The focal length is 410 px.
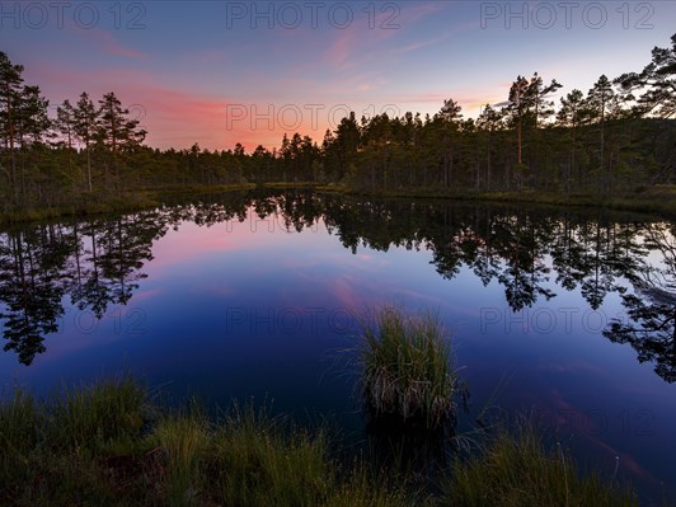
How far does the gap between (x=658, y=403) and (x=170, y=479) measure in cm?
913

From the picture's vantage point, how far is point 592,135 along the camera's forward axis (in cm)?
5940

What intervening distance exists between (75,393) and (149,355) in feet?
15.5

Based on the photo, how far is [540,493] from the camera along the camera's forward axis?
4.39 m

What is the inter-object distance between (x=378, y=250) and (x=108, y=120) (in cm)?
5741

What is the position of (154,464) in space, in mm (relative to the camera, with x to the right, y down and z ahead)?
(-2271, 2616, 5099)

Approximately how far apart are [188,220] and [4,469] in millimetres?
45843

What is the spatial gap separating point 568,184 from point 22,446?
230ft

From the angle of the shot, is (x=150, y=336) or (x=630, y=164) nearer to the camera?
(x=150, y=336)

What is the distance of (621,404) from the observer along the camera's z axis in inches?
319

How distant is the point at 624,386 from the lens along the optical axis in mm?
8852

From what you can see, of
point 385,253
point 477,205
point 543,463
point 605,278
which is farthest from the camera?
point 477,205

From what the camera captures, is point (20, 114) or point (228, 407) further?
point (20, 114)

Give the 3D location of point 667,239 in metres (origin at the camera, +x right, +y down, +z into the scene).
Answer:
(21.02, -0.89, 25.15)

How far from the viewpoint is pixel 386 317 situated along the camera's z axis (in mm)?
8580

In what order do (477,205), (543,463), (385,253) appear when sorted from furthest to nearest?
1. (477,205)
2. (385,253)
3. (543,463)

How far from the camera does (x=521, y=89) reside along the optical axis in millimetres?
61006

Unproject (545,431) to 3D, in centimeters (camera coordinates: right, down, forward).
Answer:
(366, 313, 701)

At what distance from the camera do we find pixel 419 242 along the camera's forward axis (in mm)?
29959

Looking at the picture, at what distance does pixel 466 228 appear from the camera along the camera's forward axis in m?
35.5

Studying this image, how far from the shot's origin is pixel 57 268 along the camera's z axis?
2154 cm

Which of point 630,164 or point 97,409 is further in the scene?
point 630,164

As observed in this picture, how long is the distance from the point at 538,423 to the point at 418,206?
5324 centimetres
